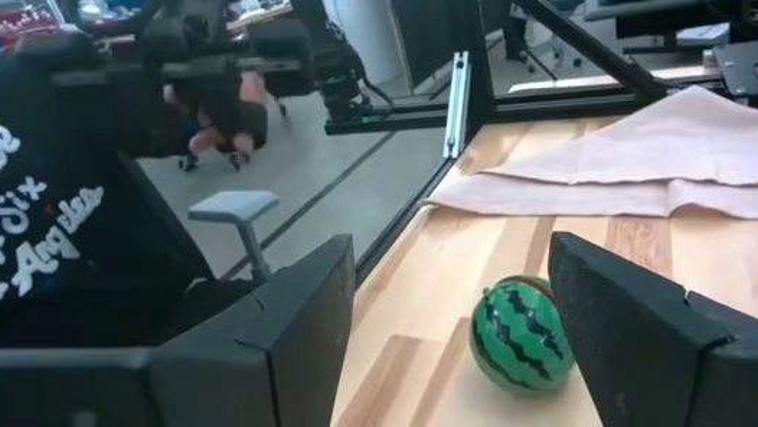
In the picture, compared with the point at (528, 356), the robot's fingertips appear higher.
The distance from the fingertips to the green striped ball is 0.156 meters.
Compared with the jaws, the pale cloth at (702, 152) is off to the right.
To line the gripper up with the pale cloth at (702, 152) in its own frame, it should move 0.270 meters right and 0.085 meters down.
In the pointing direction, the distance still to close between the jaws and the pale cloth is 0.324 meters.
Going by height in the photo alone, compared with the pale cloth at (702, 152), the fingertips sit lower.
